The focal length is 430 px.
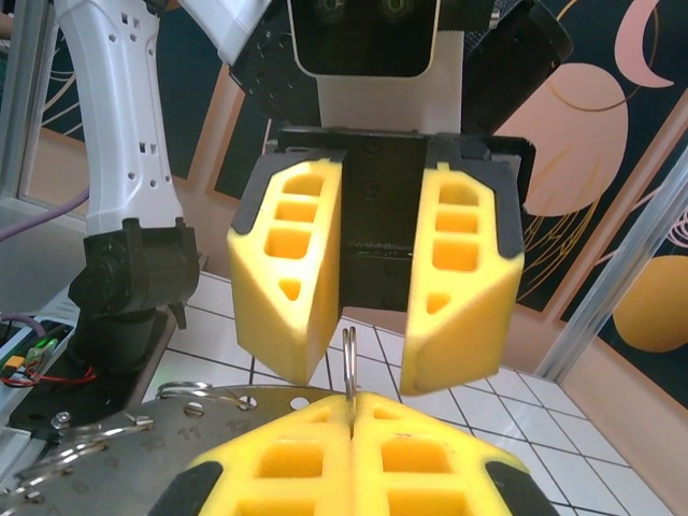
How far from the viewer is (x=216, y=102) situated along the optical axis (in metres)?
0.615

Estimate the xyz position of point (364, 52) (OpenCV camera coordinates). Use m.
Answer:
(0.006, -0.064, 0.128)

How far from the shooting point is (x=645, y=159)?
2.427 ft

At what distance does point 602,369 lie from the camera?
796mm

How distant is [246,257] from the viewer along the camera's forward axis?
101 millimetres

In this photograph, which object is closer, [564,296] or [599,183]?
[599,183]

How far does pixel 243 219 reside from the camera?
0.362 feet

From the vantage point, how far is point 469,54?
190 mm

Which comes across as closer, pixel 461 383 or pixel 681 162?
pixel 461 383

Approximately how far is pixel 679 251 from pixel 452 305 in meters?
0.854

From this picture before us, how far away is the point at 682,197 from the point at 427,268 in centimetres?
87.7

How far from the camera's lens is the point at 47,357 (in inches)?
14.77

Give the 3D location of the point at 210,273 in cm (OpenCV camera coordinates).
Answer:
(-22.4, 1.9, 71.3)

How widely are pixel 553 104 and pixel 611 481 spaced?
1.877 feet

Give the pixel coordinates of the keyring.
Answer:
[98, 434]

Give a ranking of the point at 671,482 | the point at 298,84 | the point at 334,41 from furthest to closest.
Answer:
the point at 671,482 → the point at 298,84 → the point at 334,41

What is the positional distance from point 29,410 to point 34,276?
0.216 m

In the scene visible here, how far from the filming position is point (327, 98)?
14.5cm
